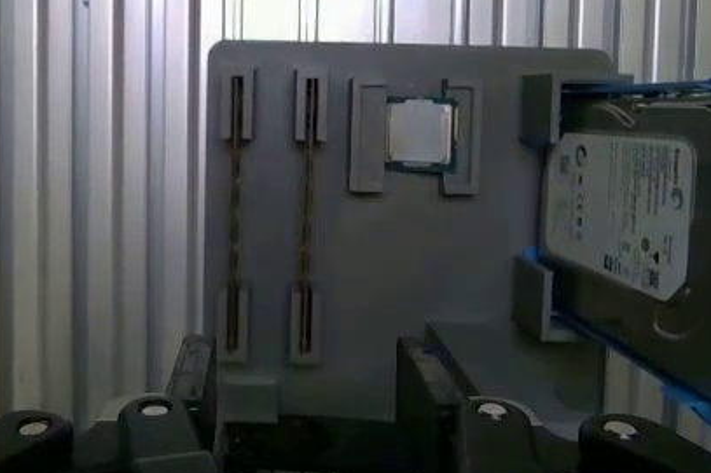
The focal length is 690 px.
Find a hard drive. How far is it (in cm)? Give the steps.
Position in the image: (666, 246)
Edges: (669, 379), (682, 96)
Span in pixels = √((682 - 669)² + (379 - 96)²) = 283 px
Real span ≈ 10.1 cm
Depth = focal length × real span / span in pixels = 690 × 10.1 / 283 = 24.6 cm
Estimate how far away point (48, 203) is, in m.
0.362
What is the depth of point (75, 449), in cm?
10.6
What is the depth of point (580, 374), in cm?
35.8
